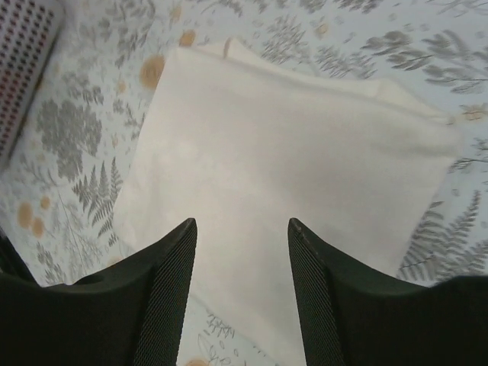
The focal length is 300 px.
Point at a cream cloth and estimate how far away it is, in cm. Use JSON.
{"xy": [249, 145], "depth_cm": 24.7}
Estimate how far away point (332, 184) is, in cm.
21.7
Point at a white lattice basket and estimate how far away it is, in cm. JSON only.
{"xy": [29, 22], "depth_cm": 38.1}
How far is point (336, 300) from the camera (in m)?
0.071
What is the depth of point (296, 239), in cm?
12.8
